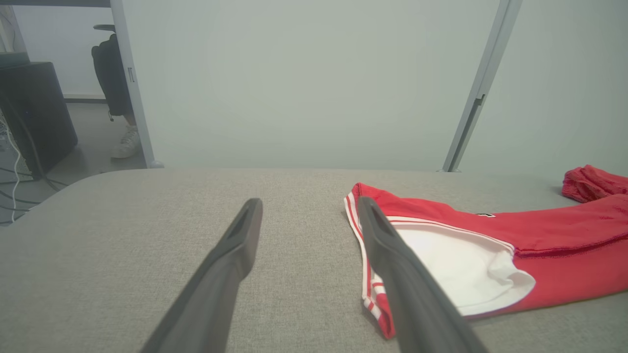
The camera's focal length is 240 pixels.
**Question:** Does the gap between the lens and the point at column 231, row 291 exceed 3 centimeters?
**Answer:** Yes.

**Question:** Does the gap between the lens and the garment seen at column 539, row 235 exceed 13 centimeters?
**Answer:** Yes.

**Question:** Does the gap between the lens and the point at column 299, row 143 exceed 190 centimeters?
**Answer:** No.

**Question:** Does the gap between the lens and the point at column 318, row 40 exceed 40 centimeters?
**Answer:** Yes.

